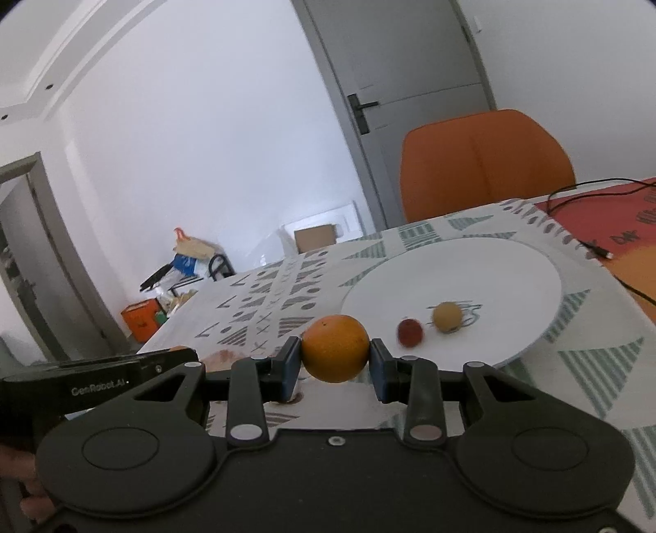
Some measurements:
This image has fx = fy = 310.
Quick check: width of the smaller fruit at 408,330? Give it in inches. 0.9 inches
